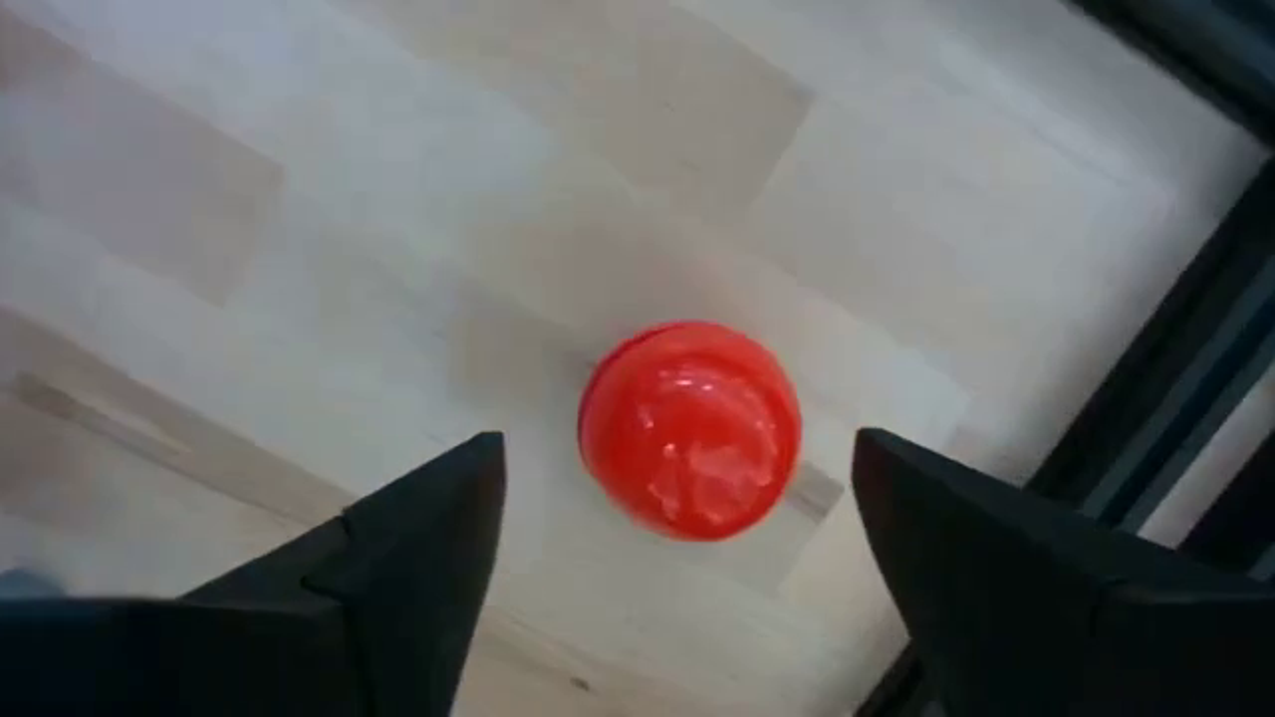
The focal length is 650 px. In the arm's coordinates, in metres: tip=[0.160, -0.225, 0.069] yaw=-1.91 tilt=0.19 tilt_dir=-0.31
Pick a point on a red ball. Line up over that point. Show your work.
Red ball: pixel (688, 405)
Spot straight below the gripper: (681, 407)
Gap right in the image ≈ 0.001 m
Gap up in the image ≈ 0.000 m
Image right, in the arm's axes = (cos(yaw), sin(yaw)) = (cos(-1.91), sin(-1.91)) = (-0.333, -0.943)
Image up, in the arm's axes = (-sin(yaw), cos(yaw)) = (0.943, -0.333)
Move = gap right × image right + gap up × image up = 0.001 × (-0.333, -0.943) + 0.000 × (0.943, -0.333) = (0.000, -0.001) m
Goal = tip + move = (0.160, -0.225) + (0.000, -0.001) = (0.160, -0.226) m
Length of the move = √(0.000² + (-0.001)²) = 0.001 m
Lined up already (within 0.02 m)? 0.001 < 0.02, so yes
